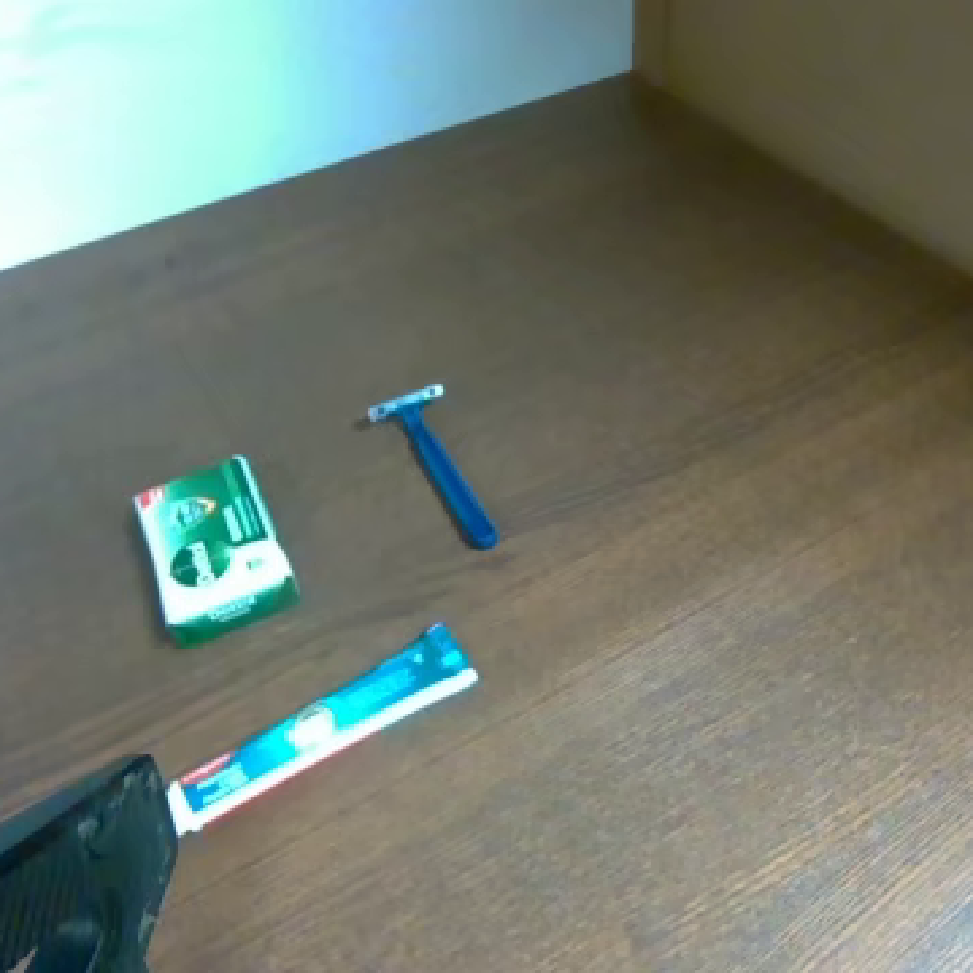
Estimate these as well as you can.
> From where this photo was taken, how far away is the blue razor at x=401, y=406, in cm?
Roughly 49.9 centimetres.
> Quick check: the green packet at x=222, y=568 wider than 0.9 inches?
Yes.
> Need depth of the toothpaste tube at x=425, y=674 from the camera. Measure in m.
Roughly 0.384 metres.
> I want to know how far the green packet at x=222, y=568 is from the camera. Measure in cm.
Roughly 40.2 centimetres.
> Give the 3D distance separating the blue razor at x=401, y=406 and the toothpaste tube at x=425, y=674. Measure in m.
Roughly 0.175 metres.
